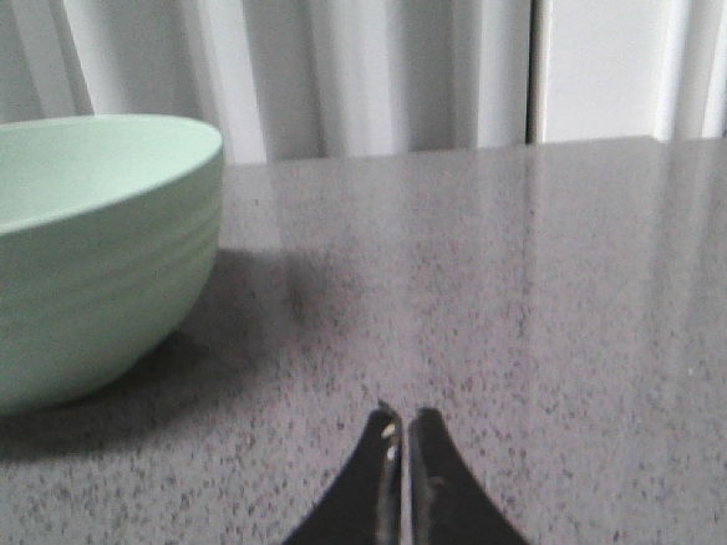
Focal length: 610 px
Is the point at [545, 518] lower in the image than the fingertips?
Yes.
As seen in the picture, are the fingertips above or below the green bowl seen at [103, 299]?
Below.
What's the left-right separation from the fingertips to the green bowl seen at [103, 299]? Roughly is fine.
4 in to the left.
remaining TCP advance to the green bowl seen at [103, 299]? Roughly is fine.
4 in.
